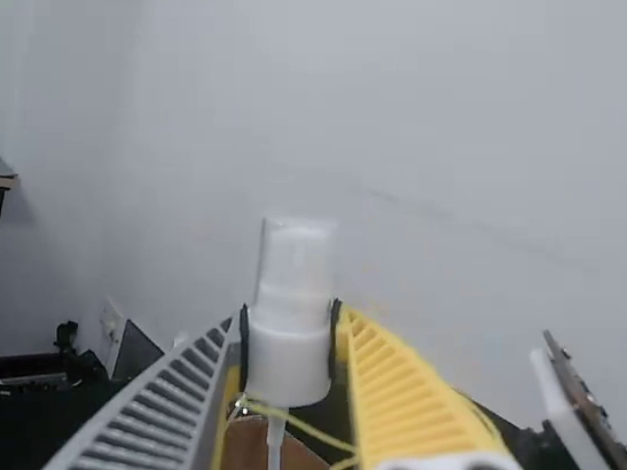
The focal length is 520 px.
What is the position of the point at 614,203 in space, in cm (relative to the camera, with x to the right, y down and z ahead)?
(29.2, -3.1, 50.8)

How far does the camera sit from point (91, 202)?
1126mm

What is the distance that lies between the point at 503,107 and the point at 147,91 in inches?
26.77

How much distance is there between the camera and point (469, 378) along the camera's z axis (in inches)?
23.59

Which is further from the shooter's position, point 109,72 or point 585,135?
point 109,72

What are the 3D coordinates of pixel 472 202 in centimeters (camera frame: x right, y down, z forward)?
(18.1, -3.7, 59.4)

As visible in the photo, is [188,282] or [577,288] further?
[188,282]

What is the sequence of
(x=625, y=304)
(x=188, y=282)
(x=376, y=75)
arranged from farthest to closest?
(x=188, y=282) > (x=376, y=75) > (x=625, y=304)

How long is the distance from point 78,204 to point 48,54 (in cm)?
32.1

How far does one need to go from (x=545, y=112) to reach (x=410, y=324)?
0.286m

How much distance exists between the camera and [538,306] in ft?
1.814

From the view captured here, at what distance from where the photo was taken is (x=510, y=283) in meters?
0.569

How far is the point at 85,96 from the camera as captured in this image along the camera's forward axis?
1.084 metres

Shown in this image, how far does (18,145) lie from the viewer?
117.0 centimetres

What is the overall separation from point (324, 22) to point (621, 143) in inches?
16.19

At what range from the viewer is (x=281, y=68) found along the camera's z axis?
30.50 inches

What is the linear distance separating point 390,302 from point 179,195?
1.539 ft

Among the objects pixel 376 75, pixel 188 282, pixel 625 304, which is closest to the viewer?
pixel 625 304

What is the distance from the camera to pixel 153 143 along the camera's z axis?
985 millimetres

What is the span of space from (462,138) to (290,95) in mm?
280

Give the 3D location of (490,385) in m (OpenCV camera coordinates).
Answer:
(0.196, 0.168, 0.585)

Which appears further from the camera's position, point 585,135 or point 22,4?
point 22,4

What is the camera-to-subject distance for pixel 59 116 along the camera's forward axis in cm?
111.6
